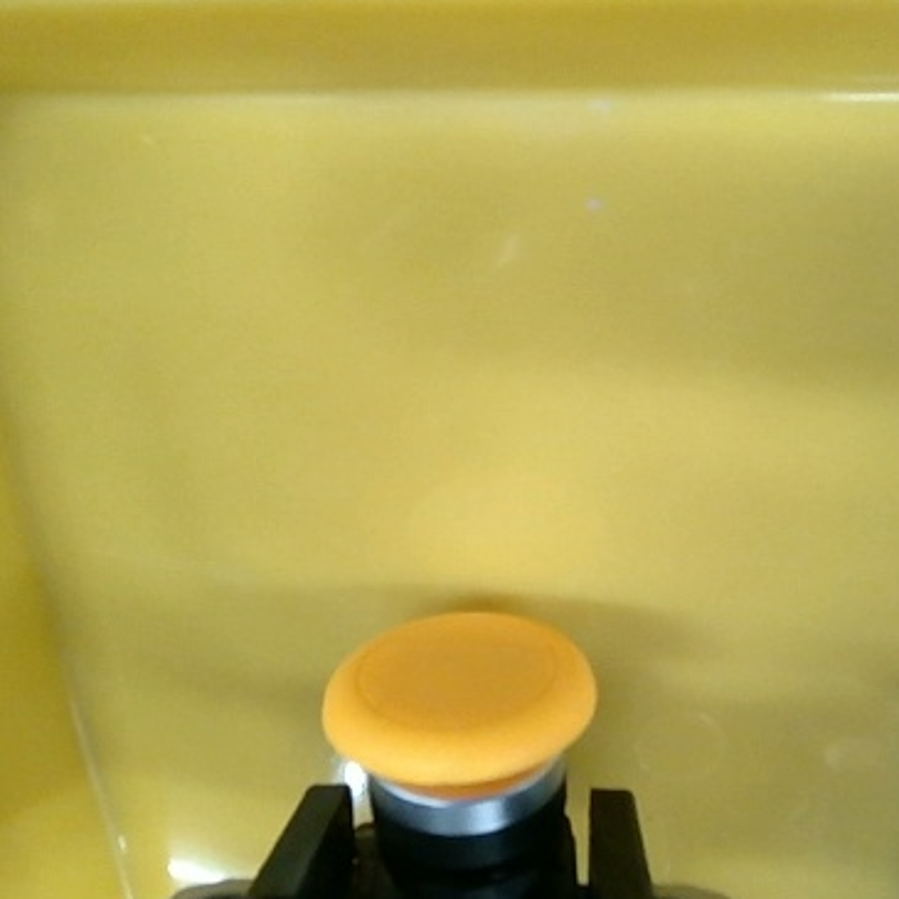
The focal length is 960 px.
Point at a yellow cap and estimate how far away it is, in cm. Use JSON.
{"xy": [459, 703], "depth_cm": 13.5}
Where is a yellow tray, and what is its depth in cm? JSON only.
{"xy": [782, 299], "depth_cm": 13.9}
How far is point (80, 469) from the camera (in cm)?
16.1
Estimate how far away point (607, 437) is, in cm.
15.1
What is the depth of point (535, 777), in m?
0.133
